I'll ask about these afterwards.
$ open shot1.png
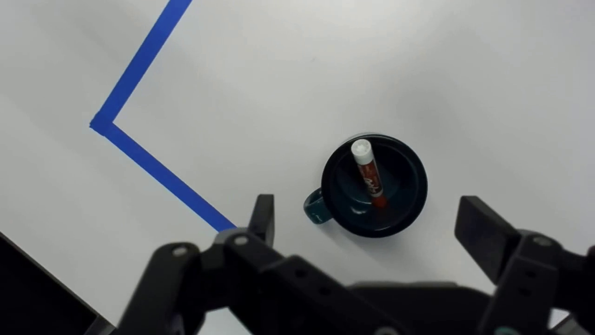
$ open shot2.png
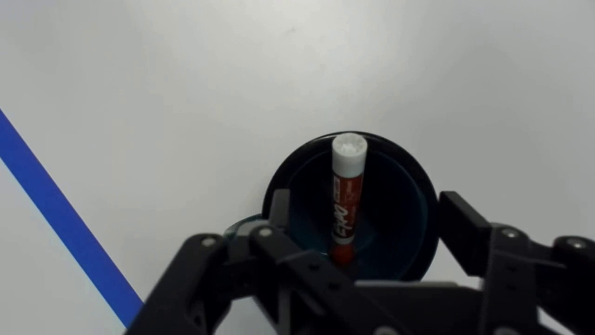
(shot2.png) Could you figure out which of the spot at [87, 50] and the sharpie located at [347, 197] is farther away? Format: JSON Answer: {"result": "spot at [87, 50]"}
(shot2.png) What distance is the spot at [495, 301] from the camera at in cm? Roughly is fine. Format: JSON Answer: {"result_cm": 8}
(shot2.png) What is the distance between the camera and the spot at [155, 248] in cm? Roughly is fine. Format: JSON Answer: {"result_cm": 28}
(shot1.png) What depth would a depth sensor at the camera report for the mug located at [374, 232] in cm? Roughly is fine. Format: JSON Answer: {"result_cm": 34}
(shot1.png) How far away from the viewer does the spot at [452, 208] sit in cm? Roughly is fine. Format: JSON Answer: {"result_cm": 42}
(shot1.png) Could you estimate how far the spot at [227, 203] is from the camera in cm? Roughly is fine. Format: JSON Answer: {"result_cm": 46}
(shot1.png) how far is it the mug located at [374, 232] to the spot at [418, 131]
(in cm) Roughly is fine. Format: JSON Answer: {"result_cm": 14}
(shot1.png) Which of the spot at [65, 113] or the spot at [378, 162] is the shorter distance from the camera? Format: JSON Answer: {"result": "spot at [378, 162]"}
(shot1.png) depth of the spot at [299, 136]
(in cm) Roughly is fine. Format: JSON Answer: {"result_cm": 43}
